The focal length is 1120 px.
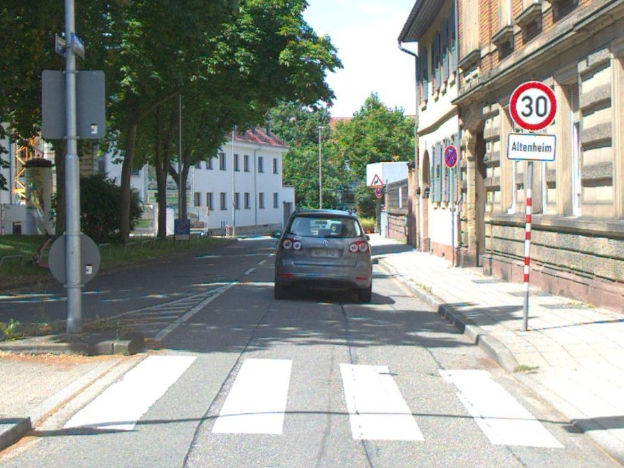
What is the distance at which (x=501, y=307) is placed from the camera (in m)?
17.8

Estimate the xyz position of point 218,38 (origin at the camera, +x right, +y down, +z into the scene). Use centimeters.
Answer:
(-352, -699, 4165)

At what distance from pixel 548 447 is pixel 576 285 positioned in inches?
431

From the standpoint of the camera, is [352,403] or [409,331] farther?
[409,331]

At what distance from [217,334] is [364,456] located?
23.1ft

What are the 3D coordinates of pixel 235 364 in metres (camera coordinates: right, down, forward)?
(-0.79, 1.27, 11.49)

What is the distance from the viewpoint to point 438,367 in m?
12.0

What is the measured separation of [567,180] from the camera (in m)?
19.7

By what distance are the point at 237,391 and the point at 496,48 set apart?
54.9ft

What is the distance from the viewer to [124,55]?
147ft

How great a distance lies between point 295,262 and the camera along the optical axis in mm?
19218

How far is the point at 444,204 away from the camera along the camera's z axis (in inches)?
1386

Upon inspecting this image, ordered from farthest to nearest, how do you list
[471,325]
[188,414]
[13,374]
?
[471,325] → [13,374] → [188,414]

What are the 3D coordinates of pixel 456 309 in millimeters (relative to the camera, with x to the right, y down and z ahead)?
(2246, 1131, 17749)

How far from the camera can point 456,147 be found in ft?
105

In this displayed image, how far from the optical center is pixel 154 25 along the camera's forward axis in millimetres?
33551

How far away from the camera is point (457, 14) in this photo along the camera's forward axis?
30235 millimetres

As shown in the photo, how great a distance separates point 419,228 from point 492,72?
18.3m

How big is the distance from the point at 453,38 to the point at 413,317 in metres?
16.2

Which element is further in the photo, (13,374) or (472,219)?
(472,219)

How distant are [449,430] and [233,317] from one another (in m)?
8.51

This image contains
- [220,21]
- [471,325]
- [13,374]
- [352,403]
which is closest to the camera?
[352,403]

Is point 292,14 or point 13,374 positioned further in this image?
point 292,14
